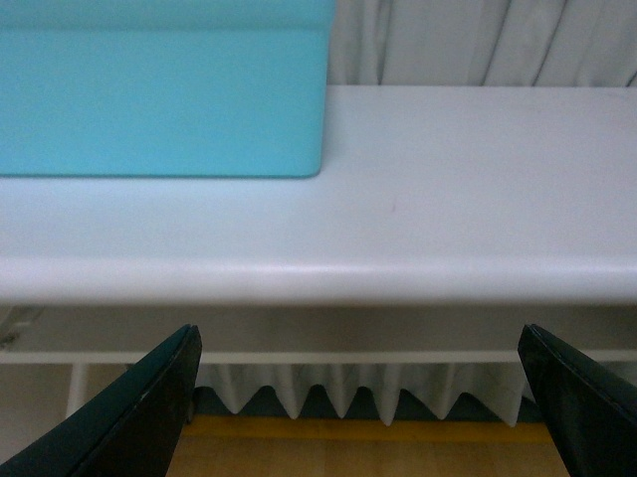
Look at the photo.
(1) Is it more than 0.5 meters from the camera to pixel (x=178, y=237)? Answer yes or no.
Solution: No
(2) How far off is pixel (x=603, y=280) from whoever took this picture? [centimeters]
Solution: 23.3 centimeters
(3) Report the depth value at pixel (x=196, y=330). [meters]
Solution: 0.099 meters
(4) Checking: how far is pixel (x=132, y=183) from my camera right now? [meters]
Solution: 0.296 meters
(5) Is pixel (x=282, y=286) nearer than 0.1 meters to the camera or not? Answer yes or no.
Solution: No
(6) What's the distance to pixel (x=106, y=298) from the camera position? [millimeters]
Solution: 227 millimeters
